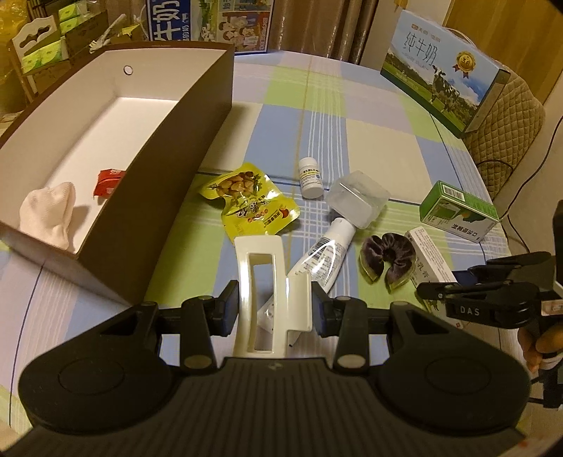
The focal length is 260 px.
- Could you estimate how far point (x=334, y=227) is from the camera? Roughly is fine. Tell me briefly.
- Point (x=334, y=227) sits about 267 mm away.
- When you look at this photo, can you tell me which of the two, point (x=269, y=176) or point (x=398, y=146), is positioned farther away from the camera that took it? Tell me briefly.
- My answer is point (x=398, y=146).
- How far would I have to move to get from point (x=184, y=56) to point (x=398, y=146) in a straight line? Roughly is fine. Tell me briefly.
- Around 377 mm.
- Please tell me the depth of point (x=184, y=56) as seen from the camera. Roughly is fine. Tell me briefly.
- Its depth is about 321 mm.
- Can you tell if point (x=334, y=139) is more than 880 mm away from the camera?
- nope
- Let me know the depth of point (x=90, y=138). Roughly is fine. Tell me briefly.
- Looks like 329 mm.
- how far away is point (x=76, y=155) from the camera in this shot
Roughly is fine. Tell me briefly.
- 308 mm, roughly.
